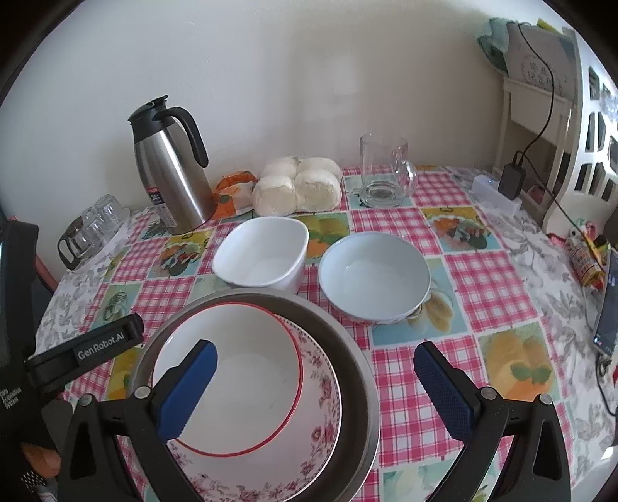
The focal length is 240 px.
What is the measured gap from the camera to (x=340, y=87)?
40.1 centimetres

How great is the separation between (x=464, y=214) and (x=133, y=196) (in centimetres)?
86.5

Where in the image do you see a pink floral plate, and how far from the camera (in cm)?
(321, 402), 16.9 cm

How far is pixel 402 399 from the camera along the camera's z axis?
7.59 inches

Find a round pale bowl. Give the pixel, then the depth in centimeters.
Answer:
(375, 274), 26.2 centimeters

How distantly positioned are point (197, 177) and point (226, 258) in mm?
235

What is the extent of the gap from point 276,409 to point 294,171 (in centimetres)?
36.4

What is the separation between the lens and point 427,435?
163 millimetres

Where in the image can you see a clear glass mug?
(386, 174)

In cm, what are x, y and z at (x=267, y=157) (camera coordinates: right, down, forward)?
(-11.3, -28.1, 52.9)

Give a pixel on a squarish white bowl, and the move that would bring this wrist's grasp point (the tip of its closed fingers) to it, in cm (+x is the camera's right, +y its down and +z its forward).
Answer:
(263,251), offset (-7.1, -6.5, 19.8)

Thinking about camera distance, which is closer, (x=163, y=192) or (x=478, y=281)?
(x=478, y=281)

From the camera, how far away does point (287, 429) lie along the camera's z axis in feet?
0.526

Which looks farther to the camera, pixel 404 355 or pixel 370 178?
pixel 370 178

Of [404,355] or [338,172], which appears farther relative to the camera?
[338,172]

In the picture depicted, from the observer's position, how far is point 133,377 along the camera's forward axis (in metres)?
0.172

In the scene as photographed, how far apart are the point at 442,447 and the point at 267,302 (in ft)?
0.731

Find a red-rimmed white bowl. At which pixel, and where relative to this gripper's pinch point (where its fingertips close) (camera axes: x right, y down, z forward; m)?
(247, 394), offset (-0.059, 0.073, 0.057)

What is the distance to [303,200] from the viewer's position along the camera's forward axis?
37.9cm

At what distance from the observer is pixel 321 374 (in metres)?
0.177

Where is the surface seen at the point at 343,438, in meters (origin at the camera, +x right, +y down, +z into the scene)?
(0.021, 0.116, 0.134)

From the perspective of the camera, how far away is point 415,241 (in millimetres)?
321

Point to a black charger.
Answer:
(512,180)
